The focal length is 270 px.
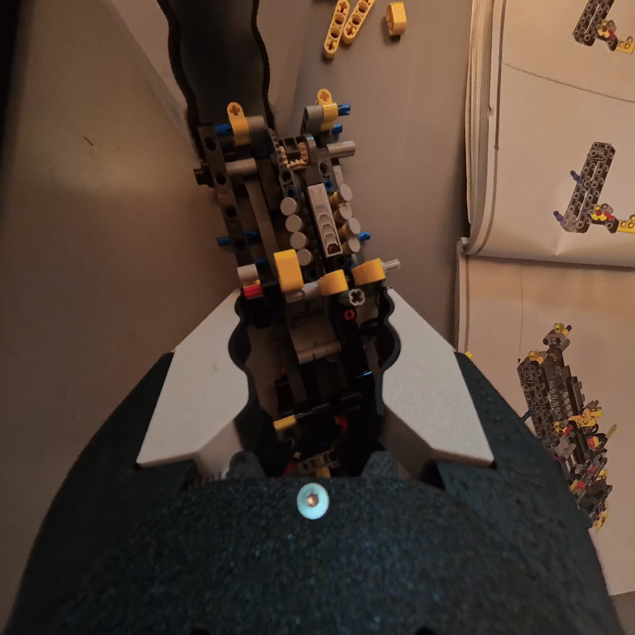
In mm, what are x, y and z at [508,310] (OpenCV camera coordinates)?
(130, -5, 181)

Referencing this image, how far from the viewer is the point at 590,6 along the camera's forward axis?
178 mm

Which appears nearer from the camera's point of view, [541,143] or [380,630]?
[380,630]

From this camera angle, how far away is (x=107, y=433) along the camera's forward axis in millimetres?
65

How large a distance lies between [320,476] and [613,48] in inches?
13.26

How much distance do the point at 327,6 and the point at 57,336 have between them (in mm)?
244

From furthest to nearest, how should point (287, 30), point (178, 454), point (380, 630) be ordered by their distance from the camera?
1. point (287, 30)
2. point (178, 454)
3. point (380, 630)

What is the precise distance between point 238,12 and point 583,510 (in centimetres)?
40.5

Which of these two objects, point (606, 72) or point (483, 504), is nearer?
point (483, 504)

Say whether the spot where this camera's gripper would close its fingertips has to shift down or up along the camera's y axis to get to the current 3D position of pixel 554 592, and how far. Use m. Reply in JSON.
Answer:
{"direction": "down", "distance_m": 0.059}

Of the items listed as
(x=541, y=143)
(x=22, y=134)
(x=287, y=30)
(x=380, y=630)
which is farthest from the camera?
(x=541, y=143)

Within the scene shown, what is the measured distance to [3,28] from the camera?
13.0cm

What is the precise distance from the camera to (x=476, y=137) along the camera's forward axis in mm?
166

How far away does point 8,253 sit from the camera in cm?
14.0

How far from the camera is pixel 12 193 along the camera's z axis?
13.8 cm

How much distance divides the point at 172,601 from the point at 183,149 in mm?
183

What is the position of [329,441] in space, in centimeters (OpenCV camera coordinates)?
(0.7, 6.5, 14.0)

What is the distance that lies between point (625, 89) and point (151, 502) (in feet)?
1.101

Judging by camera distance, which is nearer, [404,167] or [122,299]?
[122,299]

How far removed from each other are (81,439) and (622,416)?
14.46 inches

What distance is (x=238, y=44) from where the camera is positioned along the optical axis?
0.151m

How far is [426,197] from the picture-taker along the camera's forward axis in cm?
17.2

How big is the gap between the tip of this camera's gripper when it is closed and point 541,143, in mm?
175

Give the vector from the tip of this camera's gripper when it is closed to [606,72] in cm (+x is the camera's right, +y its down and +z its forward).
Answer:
(19.6, -15.0, 2.8)

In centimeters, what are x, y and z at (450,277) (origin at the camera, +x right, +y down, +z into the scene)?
(8.9, -2.7, 17.8)

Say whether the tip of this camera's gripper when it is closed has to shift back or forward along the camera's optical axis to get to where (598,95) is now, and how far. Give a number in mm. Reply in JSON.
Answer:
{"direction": "forward", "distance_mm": 27}

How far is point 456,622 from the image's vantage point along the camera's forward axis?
0.037m
